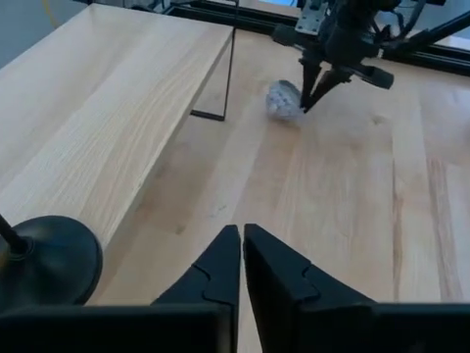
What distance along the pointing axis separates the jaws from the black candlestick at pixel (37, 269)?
about 1.7 inches
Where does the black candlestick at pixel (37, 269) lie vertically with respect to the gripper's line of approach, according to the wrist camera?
1.8 inches down
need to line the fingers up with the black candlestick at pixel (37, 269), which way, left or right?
left
